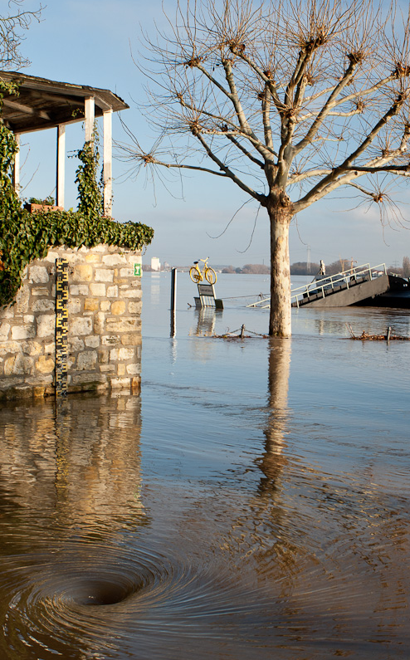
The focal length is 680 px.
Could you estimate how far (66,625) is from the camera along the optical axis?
137 inches

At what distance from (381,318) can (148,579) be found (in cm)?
2880

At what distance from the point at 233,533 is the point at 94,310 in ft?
20.6

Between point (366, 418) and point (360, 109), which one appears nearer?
point (366, 418)

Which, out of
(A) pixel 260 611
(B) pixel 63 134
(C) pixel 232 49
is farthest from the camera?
(C) pixel 232 49

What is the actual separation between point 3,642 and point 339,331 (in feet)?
68.7

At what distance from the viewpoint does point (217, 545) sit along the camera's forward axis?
4.60m

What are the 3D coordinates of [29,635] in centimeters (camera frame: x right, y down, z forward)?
(-86, 150, 338)

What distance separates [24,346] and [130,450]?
323 cm

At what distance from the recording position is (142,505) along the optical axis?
5.40 meters

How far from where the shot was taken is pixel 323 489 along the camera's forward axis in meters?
5.87

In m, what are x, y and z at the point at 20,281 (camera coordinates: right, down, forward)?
(-2.55, -0.66, 9.48)

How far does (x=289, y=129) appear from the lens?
17567mm

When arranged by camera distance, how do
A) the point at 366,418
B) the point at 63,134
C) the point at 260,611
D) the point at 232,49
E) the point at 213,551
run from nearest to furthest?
the point at 260,611 → the point at 213,551 → the point at 366,418 → the point at 63,134 → the point at 232,49

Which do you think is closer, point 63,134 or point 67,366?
point 67,366

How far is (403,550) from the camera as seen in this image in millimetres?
4489

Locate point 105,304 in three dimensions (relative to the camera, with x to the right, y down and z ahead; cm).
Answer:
(-155, -40, 1069)

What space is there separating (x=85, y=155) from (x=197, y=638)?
351 inches

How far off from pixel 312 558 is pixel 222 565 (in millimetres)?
583

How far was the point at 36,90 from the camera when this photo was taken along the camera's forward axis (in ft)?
34.5

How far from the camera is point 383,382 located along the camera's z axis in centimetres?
1232

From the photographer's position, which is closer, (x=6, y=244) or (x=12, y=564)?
(x=12, y=564)

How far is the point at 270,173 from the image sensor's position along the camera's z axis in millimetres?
18813
